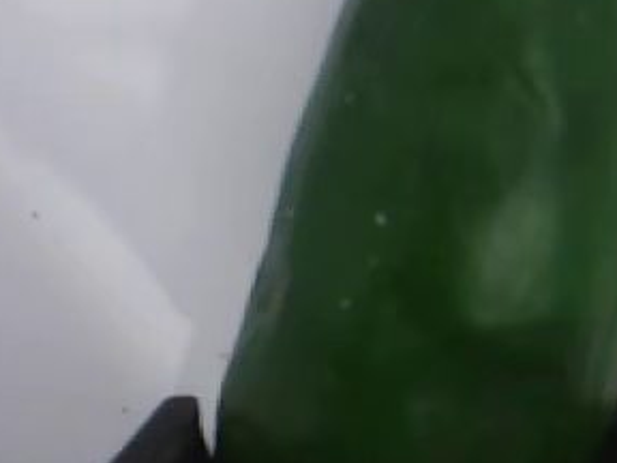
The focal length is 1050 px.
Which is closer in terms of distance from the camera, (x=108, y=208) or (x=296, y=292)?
(x=296, y=292)

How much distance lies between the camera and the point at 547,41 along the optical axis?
0.085 m

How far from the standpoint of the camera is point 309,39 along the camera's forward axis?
125 mm

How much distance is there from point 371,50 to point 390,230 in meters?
0.017

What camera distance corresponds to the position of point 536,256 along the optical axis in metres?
0.086

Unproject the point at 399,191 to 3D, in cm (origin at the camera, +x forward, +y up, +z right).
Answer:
(8.8, 0.3, 0.8)

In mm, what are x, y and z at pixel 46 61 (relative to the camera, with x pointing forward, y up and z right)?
(144, 23, -35)

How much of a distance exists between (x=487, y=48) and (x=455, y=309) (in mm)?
22

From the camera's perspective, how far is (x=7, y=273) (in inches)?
6.31

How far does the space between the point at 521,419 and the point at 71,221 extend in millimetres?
83

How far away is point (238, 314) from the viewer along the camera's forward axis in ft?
0.470

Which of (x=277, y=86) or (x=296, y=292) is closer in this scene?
(x=296, y=292)

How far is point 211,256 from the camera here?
14.2 cm

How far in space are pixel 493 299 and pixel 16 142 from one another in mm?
87

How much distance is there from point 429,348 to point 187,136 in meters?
0.061

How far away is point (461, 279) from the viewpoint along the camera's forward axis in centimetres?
8.6

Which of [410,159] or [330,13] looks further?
[330,13]

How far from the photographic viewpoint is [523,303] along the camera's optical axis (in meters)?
0.086

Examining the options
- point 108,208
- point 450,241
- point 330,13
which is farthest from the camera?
point 108,208

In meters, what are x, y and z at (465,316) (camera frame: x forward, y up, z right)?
(0.086, -0.007, 0.013)

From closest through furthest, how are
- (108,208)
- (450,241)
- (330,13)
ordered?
(450,241)
(330,13)
(108,208)

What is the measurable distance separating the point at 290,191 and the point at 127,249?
0.181 feet

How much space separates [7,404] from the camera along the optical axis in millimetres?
170
